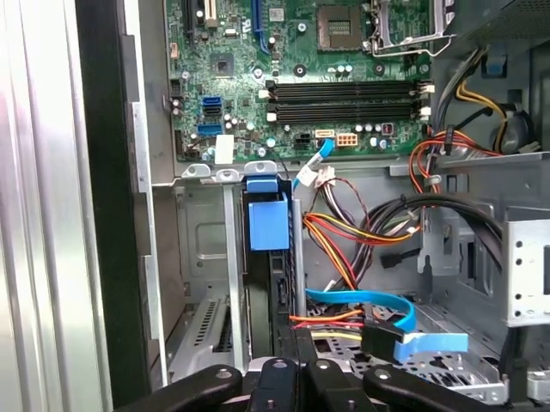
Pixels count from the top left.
viewer distance to point (61, 330) (mm) = 343
distance from camera to point (10, 190) (mm) = 328
real distance point (475, 293) to point (39, 118) (mm) = 424
camera depth of point (475, 293) (mm) = 274
camera depth of point (39, 118) (mm) = 324
nearer item, point (41, 325) vs point (194, 330) = point (194, 330)
distance camera to point (520, 100) (mm) = 337
